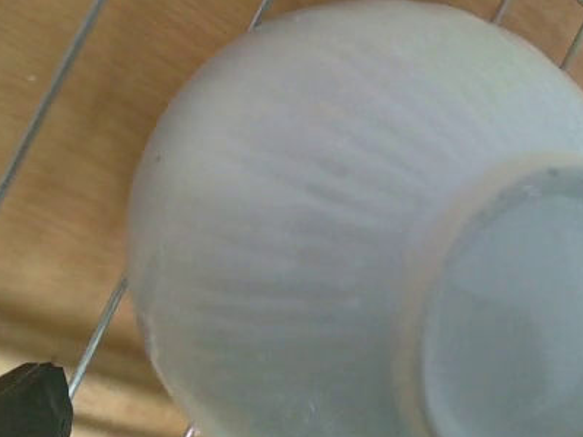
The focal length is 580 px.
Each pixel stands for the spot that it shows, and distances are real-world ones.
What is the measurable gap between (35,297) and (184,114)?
7.1cm

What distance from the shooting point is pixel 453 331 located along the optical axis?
0.083 m

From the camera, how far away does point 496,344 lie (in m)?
0.086

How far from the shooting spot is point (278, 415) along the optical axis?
9.4 cm

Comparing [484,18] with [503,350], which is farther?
[484,18]

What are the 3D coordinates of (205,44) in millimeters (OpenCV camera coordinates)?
(-23, -47, 155)

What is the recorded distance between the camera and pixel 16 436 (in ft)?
0.277

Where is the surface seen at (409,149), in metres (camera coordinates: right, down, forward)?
(0.018, -0.011, 0.087)

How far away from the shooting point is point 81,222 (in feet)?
0.495

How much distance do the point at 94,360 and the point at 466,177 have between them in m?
0.116

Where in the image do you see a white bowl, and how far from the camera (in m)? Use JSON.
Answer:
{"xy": [376, 257], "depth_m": 0.084}

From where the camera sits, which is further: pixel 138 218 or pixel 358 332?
pixel 138 218

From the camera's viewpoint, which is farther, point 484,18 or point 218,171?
point 484,18

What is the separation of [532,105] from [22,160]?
11.4cm

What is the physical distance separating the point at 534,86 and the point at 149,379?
12.6 cm

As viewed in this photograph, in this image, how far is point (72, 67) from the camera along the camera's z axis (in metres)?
0.144

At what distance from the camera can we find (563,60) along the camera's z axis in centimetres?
19.2

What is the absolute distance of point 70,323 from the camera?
6.08 inches
